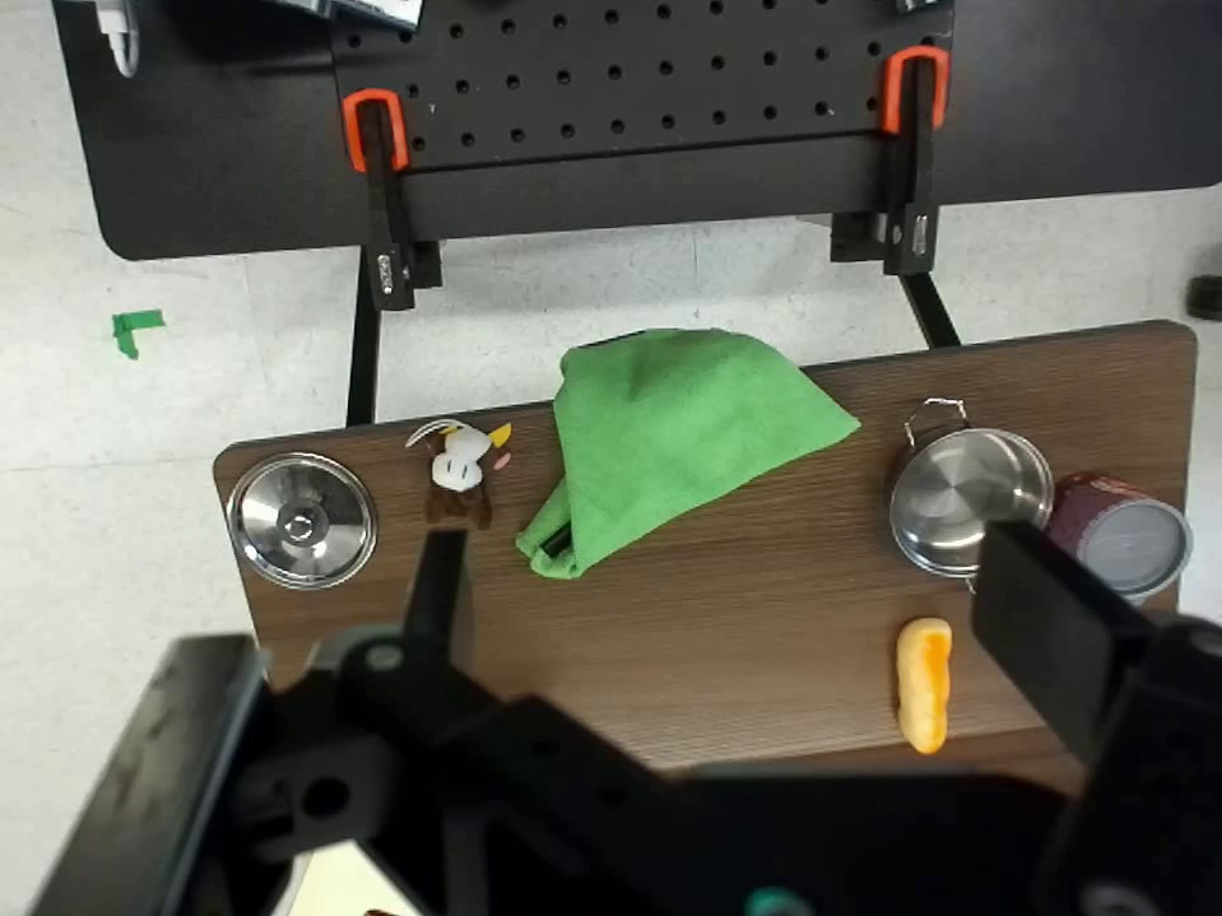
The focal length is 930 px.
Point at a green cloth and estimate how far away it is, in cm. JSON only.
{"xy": [670, 424], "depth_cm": 56.8}
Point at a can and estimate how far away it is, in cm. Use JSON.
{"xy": [1133, 545], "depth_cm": 55.7}
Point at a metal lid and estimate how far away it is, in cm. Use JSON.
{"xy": [302, 521], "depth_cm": 62.8}
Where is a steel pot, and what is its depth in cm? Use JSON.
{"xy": [963, 494], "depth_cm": 58.7}
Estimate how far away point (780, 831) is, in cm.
8.5
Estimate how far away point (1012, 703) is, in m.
0.661
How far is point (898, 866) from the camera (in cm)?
8.4
